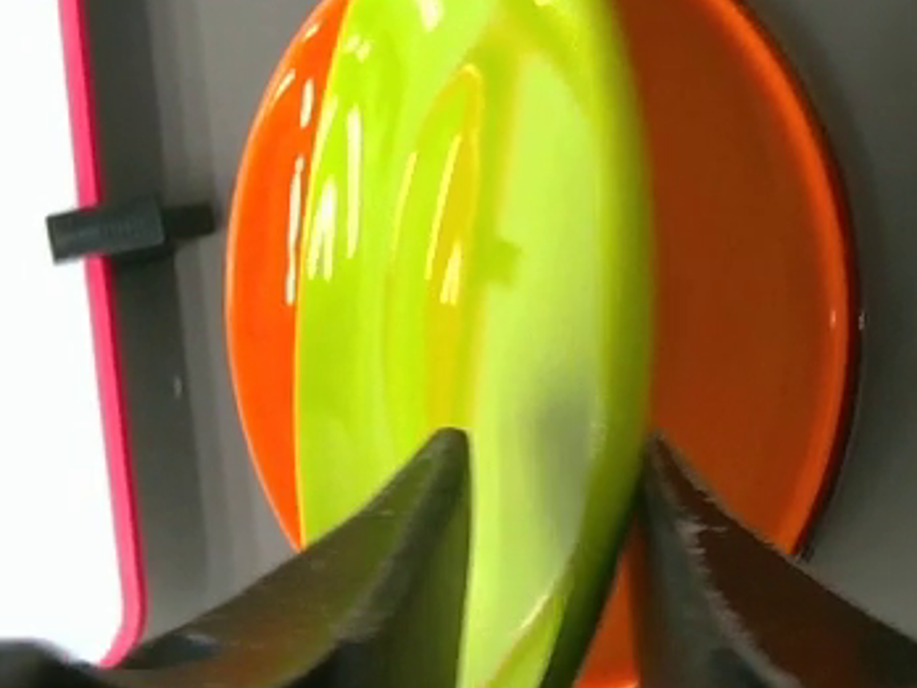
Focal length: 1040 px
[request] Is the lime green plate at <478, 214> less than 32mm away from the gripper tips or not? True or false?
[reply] false
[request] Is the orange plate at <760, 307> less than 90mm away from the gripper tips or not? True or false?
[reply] true
